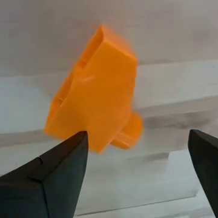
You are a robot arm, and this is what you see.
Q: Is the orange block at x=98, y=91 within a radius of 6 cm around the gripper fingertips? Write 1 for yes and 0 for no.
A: 1
